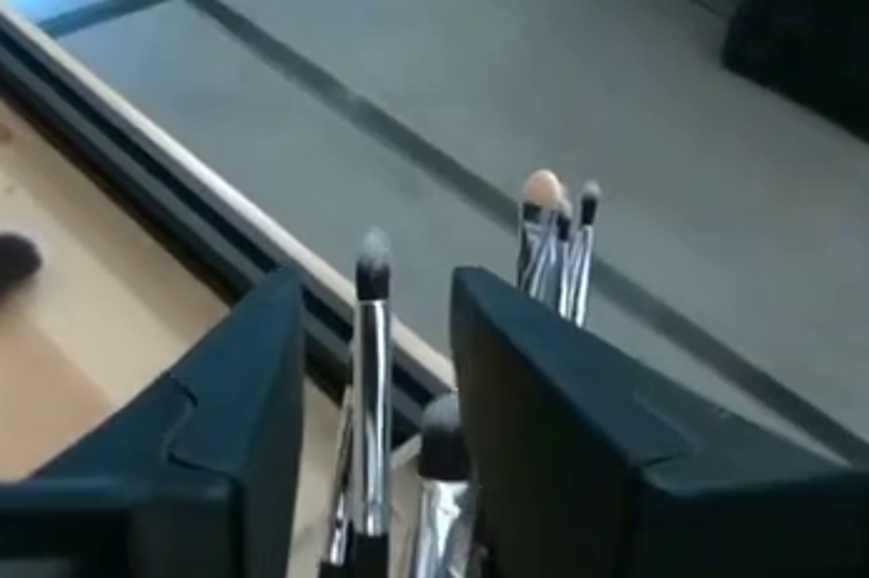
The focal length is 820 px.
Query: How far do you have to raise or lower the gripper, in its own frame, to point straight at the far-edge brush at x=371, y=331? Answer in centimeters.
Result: down: 1.8
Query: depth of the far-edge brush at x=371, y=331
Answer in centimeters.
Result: 13.7
